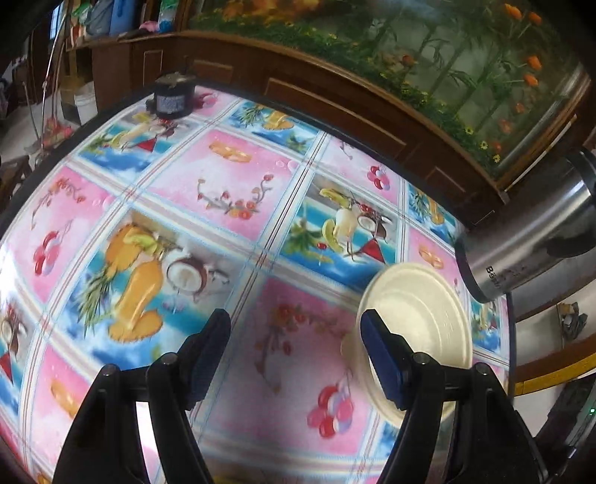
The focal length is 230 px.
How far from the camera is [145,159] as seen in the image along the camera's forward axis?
0.197 m

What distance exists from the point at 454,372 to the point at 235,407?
13.6 cm

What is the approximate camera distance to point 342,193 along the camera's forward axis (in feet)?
0.862

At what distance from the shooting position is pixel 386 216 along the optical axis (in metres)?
0.273

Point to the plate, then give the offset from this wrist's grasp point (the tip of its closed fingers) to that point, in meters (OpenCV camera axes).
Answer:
[420, 320], offset (0.136, 0.040, 0.084)

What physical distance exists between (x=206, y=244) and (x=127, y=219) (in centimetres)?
8.1

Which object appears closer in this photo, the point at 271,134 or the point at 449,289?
the point at 449,289

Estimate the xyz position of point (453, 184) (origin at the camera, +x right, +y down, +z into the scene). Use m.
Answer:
(0.796, -0.343, 0.920)

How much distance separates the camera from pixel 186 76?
0.207 metres

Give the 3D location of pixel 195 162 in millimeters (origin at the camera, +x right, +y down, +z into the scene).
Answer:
(-107, -96, 217)

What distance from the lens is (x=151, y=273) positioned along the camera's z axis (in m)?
0.153

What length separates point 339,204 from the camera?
0.831ft

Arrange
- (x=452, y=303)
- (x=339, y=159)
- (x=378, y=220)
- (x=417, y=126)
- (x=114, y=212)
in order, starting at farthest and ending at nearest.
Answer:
(x=417, y=126), (x=339, y=159), (x=378, y=220), (x=452, y=303), (x=114, y=212)

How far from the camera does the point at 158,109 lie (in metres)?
0.222

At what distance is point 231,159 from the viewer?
0.234 m

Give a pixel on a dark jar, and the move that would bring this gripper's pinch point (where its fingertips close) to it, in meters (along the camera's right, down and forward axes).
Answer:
[174,96], offset (-0.153, -0.232, 0.080)

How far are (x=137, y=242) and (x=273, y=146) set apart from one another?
0.640 feet

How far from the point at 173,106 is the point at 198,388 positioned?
311mm

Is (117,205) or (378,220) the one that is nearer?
(117,205)
